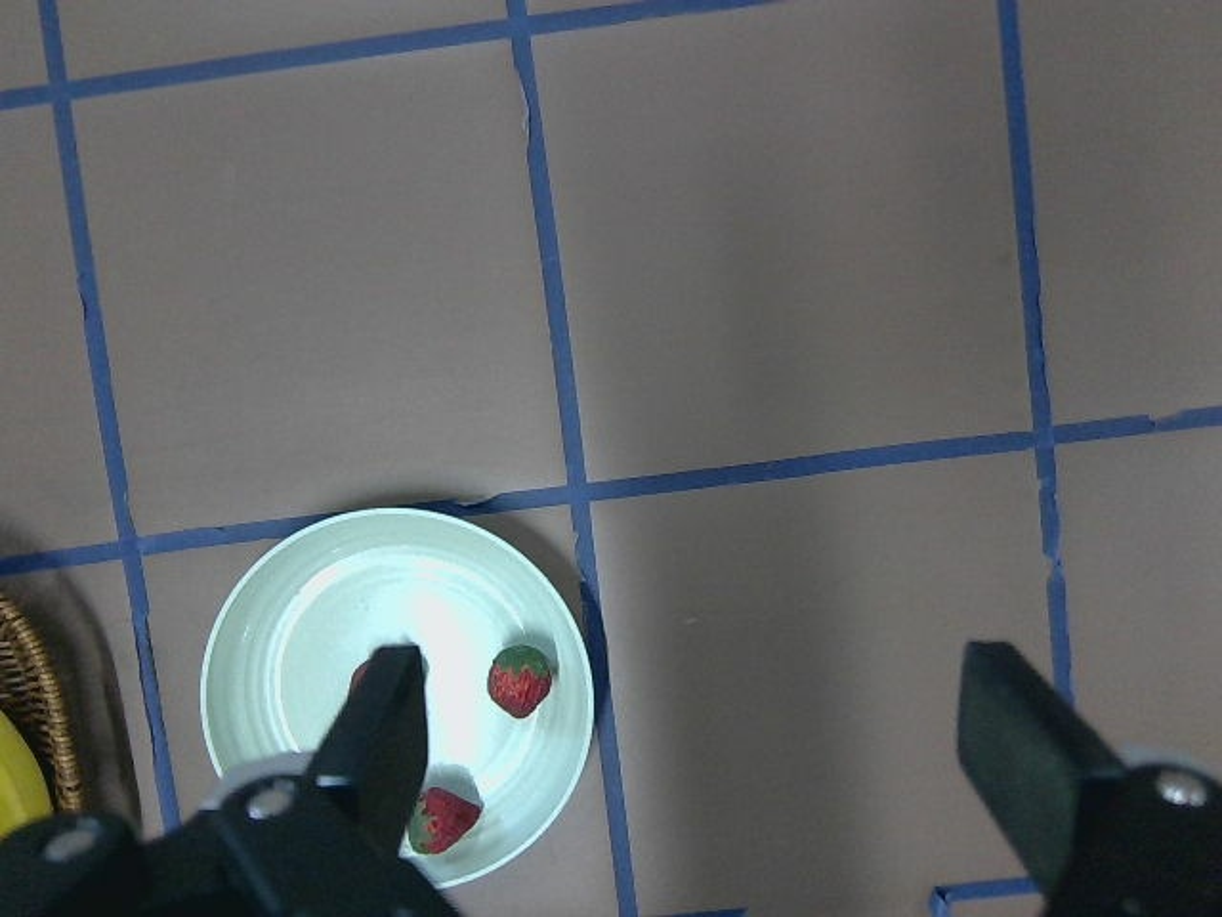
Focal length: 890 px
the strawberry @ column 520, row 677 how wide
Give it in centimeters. 3.2
